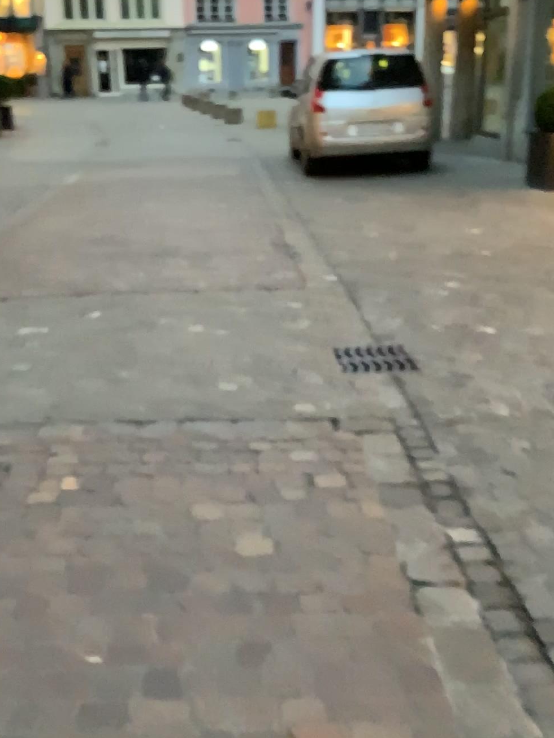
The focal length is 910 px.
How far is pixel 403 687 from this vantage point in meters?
2.04

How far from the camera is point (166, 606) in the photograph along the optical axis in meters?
2.35

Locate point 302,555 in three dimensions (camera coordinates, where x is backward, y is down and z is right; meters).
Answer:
(-2.60, 0.54, 0.07)

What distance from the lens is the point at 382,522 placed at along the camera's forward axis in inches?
110

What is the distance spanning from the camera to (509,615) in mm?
2302

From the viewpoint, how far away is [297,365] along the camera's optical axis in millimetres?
4300

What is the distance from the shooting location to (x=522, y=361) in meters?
4.27

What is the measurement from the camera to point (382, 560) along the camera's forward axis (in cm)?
258

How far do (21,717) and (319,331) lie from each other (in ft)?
10.3

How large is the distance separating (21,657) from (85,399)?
184cm

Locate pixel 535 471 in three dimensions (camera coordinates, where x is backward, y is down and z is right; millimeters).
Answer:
(-3119, 349, 876)

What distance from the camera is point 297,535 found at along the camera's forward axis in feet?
8.92

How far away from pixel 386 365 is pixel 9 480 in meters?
1.90

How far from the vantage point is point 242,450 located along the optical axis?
3326 mm

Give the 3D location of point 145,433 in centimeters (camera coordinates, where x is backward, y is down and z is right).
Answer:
(-348, 25, -51)
